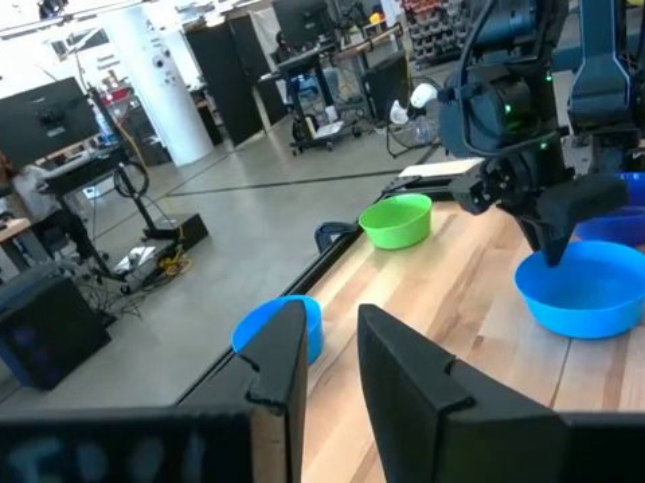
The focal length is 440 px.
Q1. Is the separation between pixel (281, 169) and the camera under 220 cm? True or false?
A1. False

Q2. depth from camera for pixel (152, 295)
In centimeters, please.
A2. Approximately 296.3 cm

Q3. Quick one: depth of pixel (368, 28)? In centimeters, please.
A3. Approximately 442.6 cm

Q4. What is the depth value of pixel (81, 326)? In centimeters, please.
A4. Approximately 247.3 cm

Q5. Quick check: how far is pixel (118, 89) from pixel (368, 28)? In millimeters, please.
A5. Approximately 2894 mm

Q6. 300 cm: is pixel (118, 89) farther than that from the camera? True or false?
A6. True

